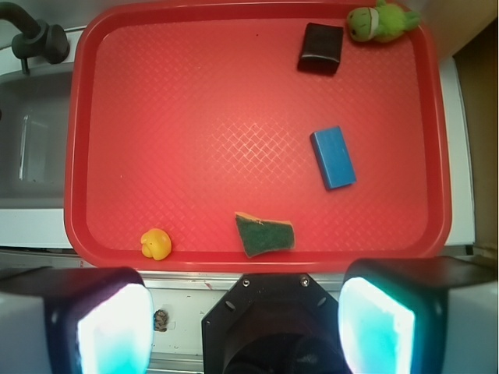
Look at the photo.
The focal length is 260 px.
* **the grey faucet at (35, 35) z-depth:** 28.7 cm
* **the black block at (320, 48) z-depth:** 27.6 cm
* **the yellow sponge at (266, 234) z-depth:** 25.5 cm
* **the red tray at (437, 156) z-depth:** 26.8 cm
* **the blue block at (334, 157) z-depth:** 27.0 cm
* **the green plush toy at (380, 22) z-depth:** 27.1 cm
